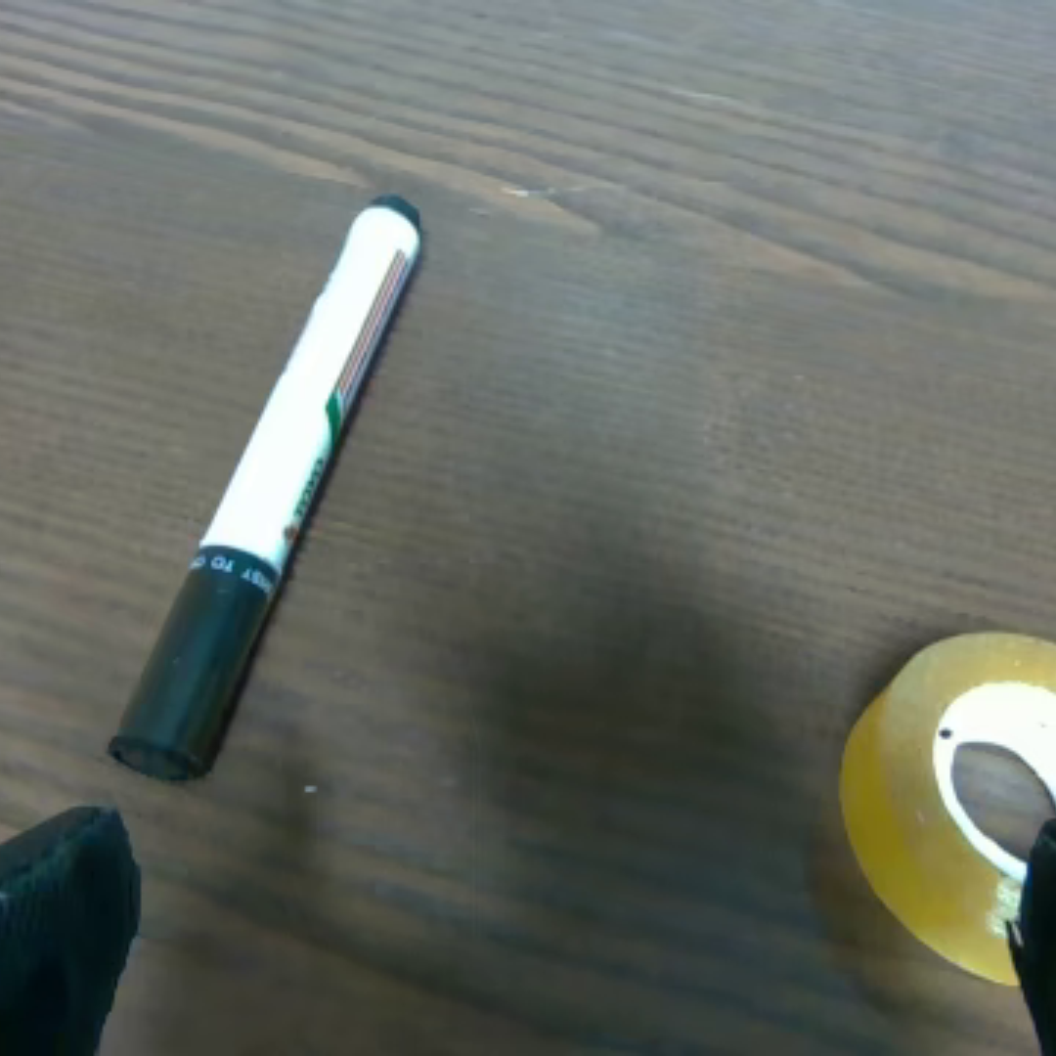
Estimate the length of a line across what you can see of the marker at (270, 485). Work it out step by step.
Actual span ≈ 1.5 cm
Opposite edges: (235, 470), (310, 503)
Apparent span = √((310 - 235)² + (503 - 470)²) = 82 px
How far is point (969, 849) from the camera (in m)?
0.15
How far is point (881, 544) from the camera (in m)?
0.20
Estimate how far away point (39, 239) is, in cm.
22.6
